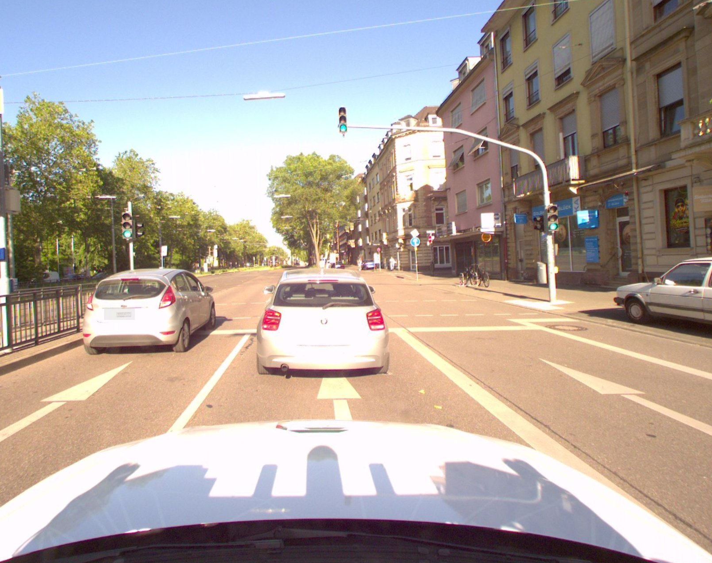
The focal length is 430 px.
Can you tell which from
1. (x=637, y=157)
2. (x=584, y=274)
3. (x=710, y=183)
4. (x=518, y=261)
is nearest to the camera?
(x=710, y=183)

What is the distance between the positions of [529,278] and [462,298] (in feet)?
26.1

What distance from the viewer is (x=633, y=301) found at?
33.9 ft

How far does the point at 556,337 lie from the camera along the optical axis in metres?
8.79

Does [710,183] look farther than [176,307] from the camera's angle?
Yes

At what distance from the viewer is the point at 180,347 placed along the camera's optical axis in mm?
6838

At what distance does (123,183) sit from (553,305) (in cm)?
5127

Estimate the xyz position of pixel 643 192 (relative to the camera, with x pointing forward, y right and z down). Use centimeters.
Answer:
(1558, 949, -301)

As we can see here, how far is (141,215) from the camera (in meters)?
57.1

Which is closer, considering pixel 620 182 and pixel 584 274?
pixel 620 182

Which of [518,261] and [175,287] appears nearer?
[175,287]

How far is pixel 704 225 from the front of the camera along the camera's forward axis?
13523 mm

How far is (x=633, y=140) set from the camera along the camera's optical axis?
1557 cm

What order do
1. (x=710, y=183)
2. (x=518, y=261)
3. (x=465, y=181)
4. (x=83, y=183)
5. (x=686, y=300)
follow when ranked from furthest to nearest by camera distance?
(x=83, y=183), (x=465, y=181), (x=518, y=261), (x=710, y=183), (x=686, y=300)

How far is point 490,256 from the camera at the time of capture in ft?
90.1

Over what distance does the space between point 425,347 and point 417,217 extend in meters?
42.0

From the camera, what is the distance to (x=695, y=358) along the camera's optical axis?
707 cm

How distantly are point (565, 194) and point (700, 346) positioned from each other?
43.3 ft

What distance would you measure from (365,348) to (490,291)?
590 inches

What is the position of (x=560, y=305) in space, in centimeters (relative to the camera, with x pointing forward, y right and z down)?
(1377, 598, 66)

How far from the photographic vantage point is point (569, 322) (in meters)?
10.7

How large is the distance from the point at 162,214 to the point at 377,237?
1342 inches

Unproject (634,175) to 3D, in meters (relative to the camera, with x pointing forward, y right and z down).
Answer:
(15.44, 9.17, -3.55)
